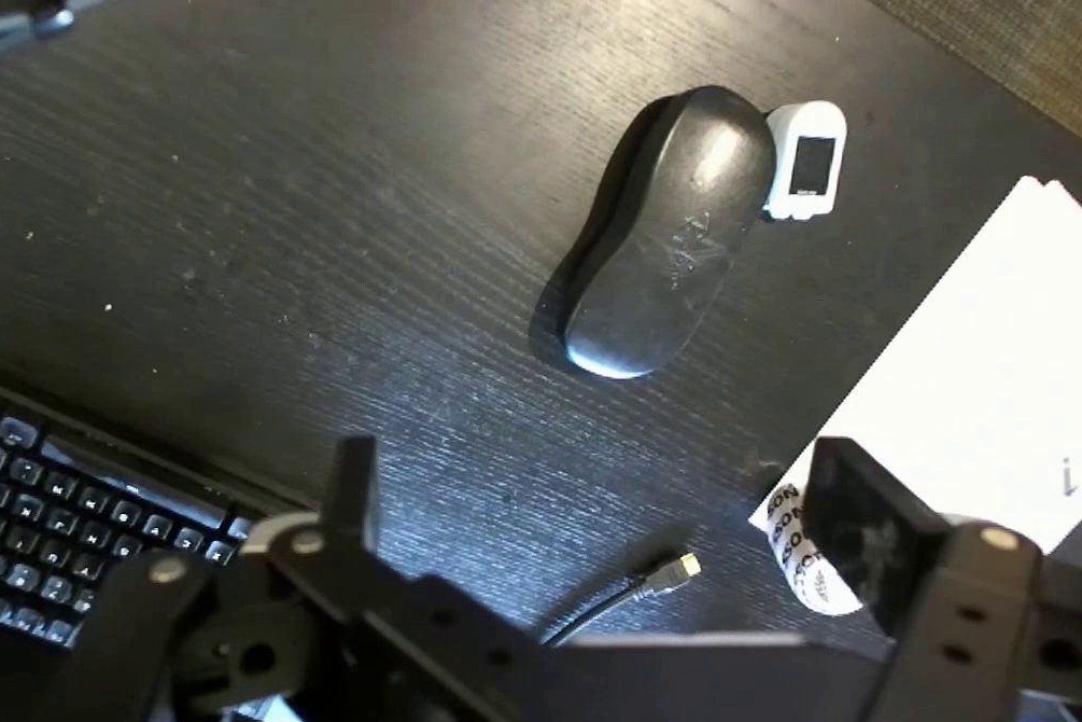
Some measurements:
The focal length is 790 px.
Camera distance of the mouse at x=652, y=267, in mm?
442 mm.
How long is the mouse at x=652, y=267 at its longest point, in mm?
171 mm.
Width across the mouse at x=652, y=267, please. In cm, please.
7.5 cm.
